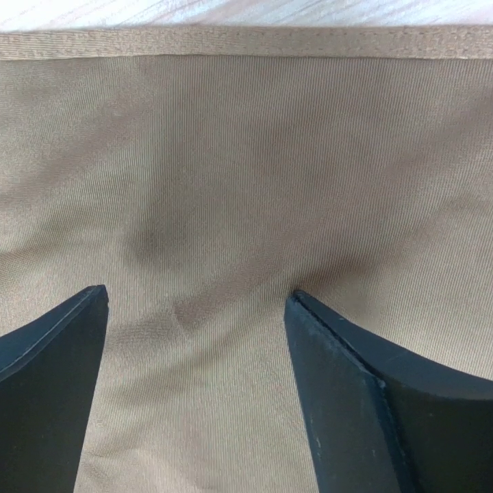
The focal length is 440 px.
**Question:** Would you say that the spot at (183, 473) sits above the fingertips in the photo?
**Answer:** No.

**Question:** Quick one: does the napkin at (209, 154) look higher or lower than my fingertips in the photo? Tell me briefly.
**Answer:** The napkin at (209, 154) is higher in the photo.

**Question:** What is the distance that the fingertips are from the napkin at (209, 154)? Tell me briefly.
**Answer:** Straight-line range from the fingertips to the napkin at (209, 154): 4.7 cm.

